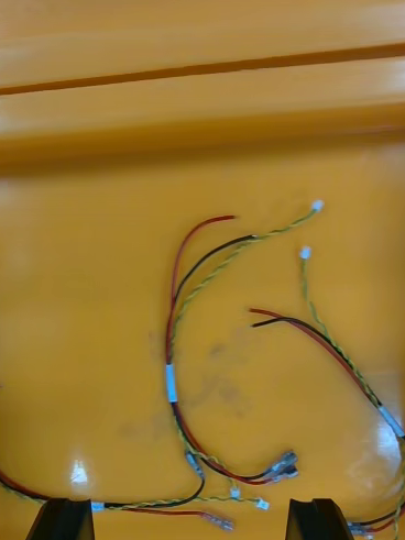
Depth reading at the point at (247, 211) in inches?
8.9
If I'm looking through this camera, how far away is the point at (181, 62) in inches?
6.0
Is the point at (56, 143) located more distant from the camera compared to the point at (299, 332)? (Y/N)
N
If I'm looking through this camera, how far away is the point at (231, 276) in inches?
9.2
checking depth order, the point at (327, 465) or the point at (217, 70) nearer the camera?
point at (217, 70)
Find the distance between the point at (231, 276) and the point at (247, 211). Measure in inches.
1.4
What's the as-the-crow-flies distance from the point at (327, 465) to the point at (299, 332) in inches?
3.6
